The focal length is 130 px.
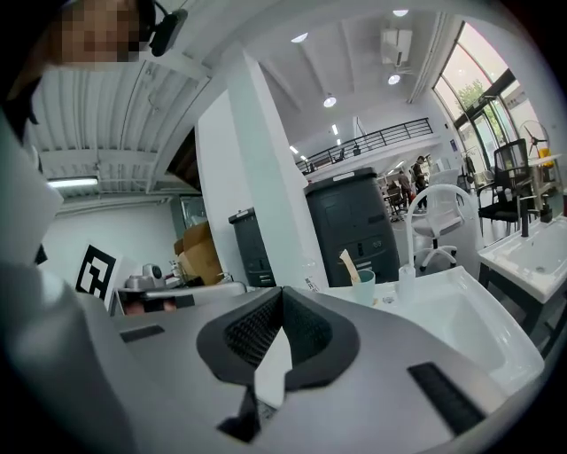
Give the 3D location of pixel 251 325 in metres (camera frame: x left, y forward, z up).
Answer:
(0.020, 0.068, -0.061)

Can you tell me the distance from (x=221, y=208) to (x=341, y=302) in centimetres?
142.6

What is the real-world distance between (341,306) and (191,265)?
5.016ft

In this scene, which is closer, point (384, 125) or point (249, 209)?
point (249, 209)

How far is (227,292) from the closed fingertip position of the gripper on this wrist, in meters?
0.062

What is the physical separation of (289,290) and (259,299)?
0.026 meters

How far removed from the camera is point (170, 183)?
248.1 centimetres

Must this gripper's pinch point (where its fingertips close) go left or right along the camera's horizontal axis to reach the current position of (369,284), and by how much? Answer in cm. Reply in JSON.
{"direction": "right", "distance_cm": 27.2}

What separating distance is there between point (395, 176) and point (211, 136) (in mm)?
6078

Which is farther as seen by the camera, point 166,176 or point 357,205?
point 166,176

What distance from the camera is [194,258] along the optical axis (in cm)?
121.0

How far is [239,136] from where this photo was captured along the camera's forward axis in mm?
645

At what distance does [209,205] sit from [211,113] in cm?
126.8

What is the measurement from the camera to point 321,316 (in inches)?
2.47

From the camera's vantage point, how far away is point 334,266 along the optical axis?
2.643ft

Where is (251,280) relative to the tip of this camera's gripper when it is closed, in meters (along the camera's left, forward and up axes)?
(0.301, 1.055, -0.471)

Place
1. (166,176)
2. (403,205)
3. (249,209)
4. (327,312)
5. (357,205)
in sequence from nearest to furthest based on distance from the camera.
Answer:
1. (327,312)
2. (357,205)
3. (249,209)
4. (166,176)
5. (403,205)

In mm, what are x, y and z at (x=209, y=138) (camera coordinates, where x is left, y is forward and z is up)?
(883, 1303, 999)

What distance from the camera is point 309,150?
18.782 feet

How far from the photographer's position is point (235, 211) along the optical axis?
138.7 cm

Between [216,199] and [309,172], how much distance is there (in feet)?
17.032

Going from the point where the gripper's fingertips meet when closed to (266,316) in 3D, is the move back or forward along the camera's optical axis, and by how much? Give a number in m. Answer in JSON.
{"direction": "back", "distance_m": 0.024}

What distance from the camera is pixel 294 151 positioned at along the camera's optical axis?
5779mm

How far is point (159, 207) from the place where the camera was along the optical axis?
107.27 inches

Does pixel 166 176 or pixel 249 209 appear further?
pixel 166 176

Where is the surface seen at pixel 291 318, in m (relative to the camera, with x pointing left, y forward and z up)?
(-0.005, 0.089, -0.071)

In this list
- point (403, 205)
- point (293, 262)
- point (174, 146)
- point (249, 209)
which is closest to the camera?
point (293, 262)
